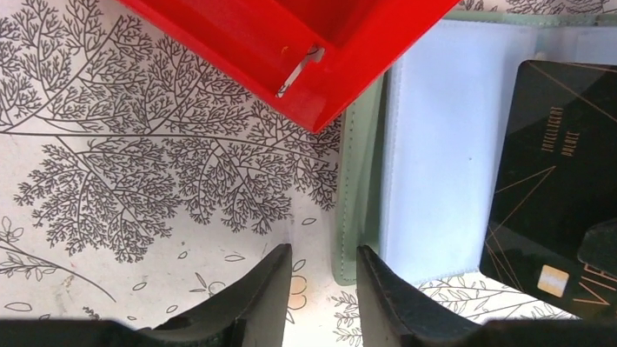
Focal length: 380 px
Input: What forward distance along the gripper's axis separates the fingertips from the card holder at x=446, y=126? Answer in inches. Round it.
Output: 1 in or so.
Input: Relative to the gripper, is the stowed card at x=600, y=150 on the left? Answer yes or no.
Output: no
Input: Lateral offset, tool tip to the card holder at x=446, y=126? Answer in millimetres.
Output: Maybe 45 mm right.
